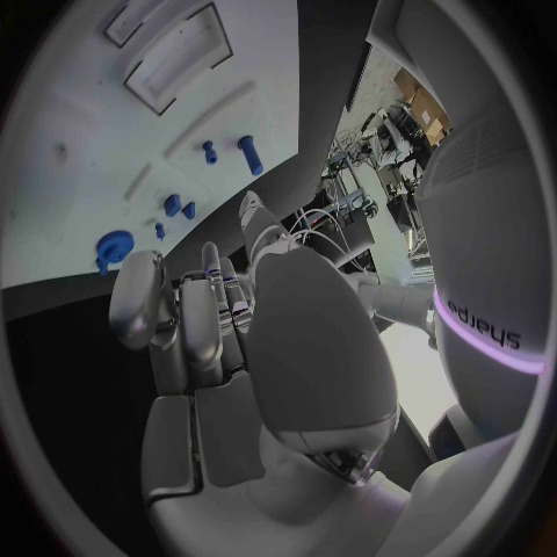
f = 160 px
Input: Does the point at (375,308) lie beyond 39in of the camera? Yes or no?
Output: No
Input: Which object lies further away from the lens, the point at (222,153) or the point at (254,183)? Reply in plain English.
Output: The point at (254,183) is the more distant one.
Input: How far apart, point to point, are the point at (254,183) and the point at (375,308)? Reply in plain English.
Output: I get 17.6in.
